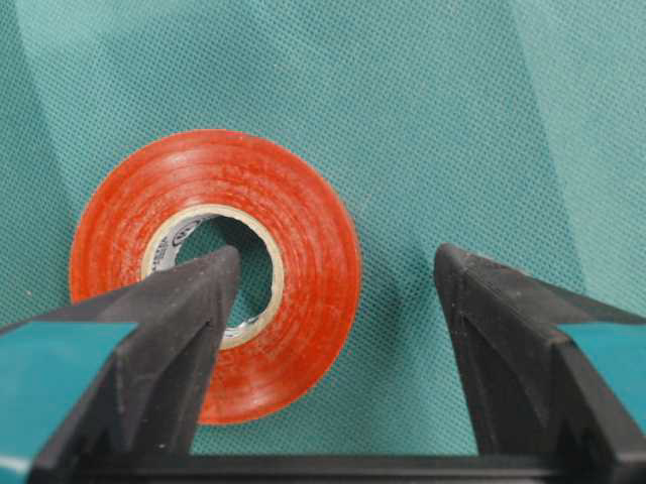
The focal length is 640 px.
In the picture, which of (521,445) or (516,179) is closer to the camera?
(521,445)

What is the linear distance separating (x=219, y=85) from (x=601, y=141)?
10.1 centimetres

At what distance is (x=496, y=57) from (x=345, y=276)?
0.07 m

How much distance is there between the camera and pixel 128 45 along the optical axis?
17.7cm

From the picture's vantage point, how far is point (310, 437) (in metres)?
0.17

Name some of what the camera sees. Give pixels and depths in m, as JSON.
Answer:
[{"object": "orange tape", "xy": [313, 277], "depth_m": 0.153}]

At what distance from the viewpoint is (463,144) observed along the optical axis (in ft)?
0.55

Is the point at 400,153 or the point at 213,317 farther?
the point at 400,153

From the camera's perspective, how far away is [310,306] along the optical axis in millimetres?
153

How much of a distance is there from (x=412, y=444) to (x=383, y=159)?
0.08 m

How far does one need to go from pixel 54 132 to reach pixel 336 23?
0.276 ft

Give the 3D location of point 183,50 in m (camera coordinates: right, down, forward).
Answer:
(-0.036, -0.051, 0.176)

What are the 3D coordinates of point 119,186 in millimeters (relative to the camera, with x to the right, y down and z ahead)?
(-47, -13, 157)

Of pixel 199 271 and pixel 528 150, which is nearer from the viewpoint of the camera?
pixel 199 271

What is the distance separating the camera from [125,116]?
17.8 centimetres

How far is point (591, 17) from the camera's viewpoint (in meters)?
0.16

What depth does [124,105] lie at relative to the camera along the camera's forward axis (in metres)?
0.18

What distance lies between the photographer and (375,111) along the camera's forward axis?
17.0 cm
